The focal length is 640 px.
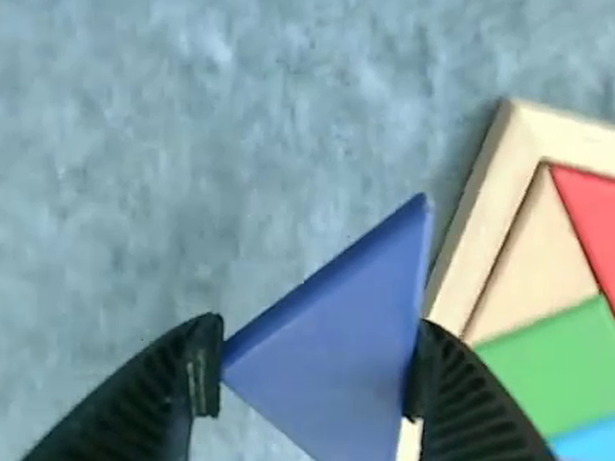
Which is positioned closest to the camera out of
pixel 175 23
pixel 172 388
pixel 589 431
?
pixel 172 388

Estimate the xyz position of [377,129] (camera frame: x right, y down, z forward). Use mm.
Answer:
(16, -23, 144)

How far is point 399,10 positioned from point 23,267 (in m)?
0.108

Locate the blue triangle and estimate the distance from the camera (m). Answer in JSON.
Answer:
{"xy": [346, 344], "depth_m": 0.115}

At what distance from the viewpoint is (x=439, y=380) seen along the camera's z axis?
11.0 cm

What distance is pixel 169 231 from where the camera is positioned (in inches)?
6.12

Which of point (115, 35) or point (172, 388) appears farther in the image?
point (115, 35)

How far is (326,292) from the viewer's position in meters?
0.110

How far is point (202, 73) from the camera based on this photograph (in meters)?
0.139

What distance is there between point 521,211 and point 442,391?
0.054m

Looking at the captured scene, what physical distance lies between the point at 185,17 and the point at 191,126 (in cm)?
2.3

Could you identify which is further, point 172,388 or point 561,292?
point 561,292

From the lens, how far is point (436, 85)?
140 mm

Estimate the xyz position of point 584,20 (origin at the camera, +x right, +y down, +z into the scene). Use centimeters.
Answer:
(5.7, -4.3, 13.4)

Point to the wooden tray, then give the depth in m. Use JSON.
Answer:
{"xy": [475, 229], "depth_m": 0.146}

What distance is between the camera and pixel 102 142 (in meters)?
0.146

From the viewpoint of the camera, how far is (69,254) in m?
0.158

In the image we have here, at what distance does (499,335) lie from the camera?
15.8 cm

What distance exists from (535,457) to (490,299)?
0.067 metres
